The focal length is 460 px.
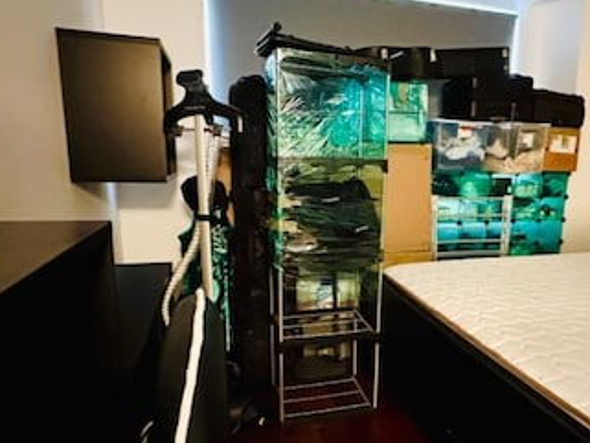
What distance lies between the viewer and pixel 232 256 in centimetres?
228

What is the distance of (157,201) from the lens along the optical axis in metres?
2.76

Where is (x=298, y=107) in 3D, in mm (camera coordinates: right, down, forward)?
(39, -490, 2071)

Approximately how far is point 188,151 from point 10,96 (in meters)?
1.26

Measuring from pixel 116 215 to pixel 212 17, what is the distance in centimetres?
122

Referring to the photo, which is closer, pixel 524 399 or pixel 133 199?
pixel 524 399

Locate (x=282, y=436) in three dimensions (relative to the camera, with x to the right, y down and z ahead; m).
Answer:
(-0.04, 0.94, 1.96)

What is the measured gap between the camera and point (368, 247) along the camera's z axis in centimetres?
216

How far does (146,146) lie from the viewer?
196 centimetres

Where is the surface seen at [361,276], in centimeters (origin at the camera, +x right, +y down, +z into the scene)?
(35, 29, 227)

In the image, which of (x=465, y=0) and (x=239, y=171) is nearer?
(x=239, y=171)

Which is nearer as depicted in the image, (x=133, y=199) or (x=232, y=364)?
(x=232, y=364)

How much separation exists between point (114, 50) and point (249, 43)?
1053 mm

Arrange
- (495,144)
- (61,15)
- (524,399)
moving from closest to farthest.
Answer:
(524,399), (61,15), (495,144)

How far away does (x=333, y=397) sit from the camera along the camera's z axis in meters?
2.23

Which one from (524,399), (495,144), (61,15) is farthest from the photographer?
(495,144)

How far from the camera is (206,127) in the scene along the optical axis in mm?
1955

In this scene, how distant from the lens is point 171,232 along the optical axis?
2784 millimetres

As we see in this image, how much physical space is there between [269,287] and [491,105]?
5.41 feet

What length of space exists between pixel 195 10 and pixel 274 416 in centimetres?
211

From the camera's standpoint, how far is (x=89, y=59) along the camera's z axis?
189 centimetres

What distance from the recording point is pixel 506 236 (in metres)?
2.74

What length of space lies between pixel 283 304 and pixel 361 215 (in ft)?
1.82
